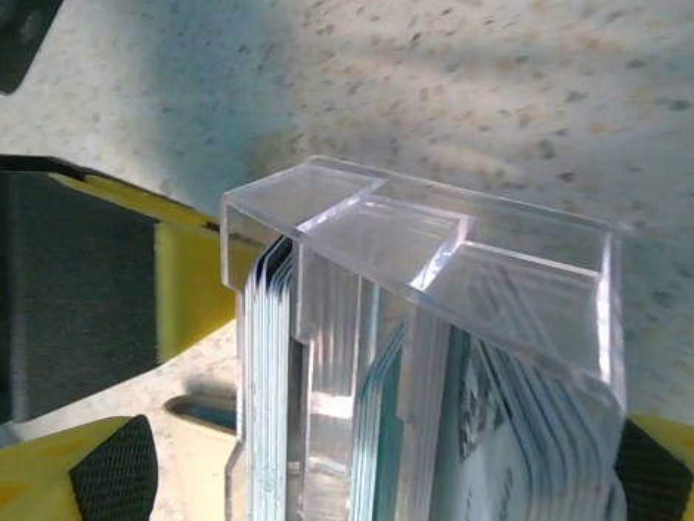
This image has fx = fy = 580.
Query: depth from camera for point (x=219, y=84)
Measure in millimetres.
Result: 204 millimeters, roughly.
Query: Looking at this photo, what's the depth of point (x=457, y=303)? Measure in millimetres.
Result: Estimated at 90 millimeters.
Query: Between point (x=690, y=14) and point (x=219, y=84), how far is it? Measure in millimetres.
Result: Around 150 millimeters.
